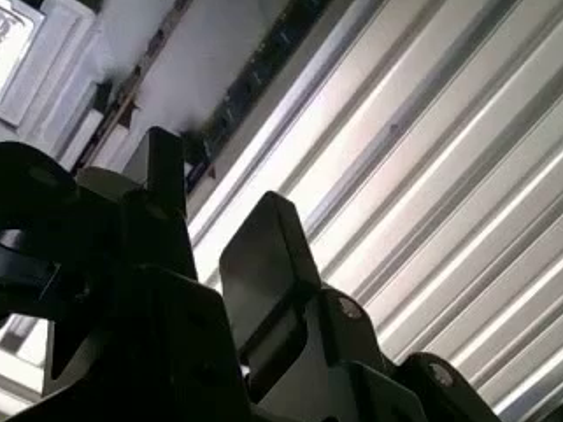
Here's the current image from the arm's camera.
Depth to the surface at [418, 44], please.
1) 45.5 cm
2) 26.3 cm
Answer:
2
What distance is there between the surface at [379, 277] and the surface at [288, 175]?
1) 6.5 cm
2) 14.1 cm
3) 3.0 cm
Answer:
1
How far into the scene is the surface at [288, 175], counting from the camera?
1) 28.1 cm
2) 15.0 cm
3) 53.0 cm
Answer:
1
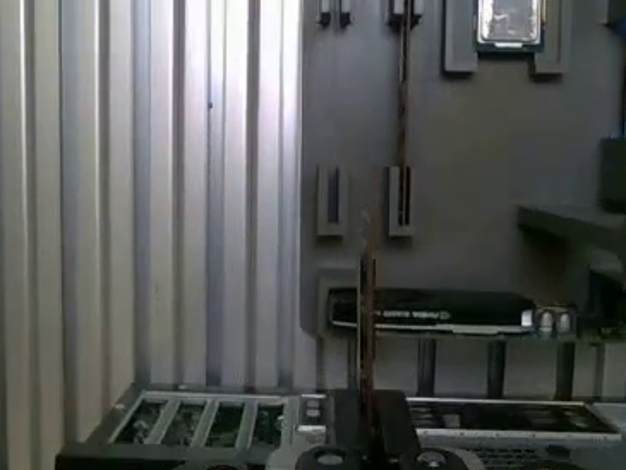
Depth to the surface at [60, 314], please.
1) 26.0 cm
2) 37.1 cm
Answer:
2
What distance is there between the surface at [264, 158] and the surface at [60, 314]?
1) 8.0 cm
2) 14.1 cm
3) 4.5 cm
4) 2.6 cm
Answer:
2
How far into the scene is the surface at [264, 158], counting from the camera?
1) 36.4 cm
2) 20.1 cm
Answer:
1
